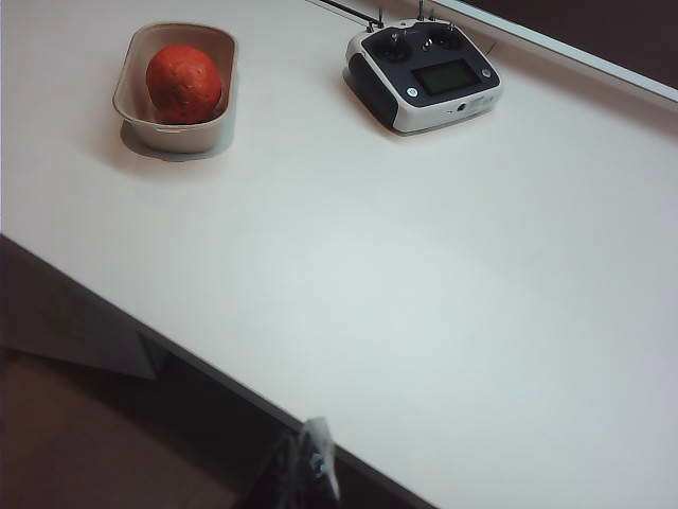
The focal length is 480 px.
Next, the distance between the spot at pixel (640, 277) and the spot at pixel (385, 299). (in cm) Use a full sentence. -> The actual distance between the spot at pixel (640, 277) and the spot at pixel (385, 299) is close to 27.8 cm.
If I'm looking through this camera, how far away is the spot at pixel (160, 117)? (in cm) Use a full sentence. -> The spot at pixel (160, 117) lies at roughly 52.9 cm from the camera.
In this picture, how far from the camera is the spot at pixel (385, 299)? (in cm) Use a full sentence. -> From the viewpoint of this photo, the spot at pixel (385, 299) is 43.5 cm away.
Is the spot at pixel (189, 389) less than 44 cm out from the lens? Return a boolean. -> false
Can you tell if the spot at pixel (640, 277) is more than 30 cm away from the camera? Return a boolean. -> true
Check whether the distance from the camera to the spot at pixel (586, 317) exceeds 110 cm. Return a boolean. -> false
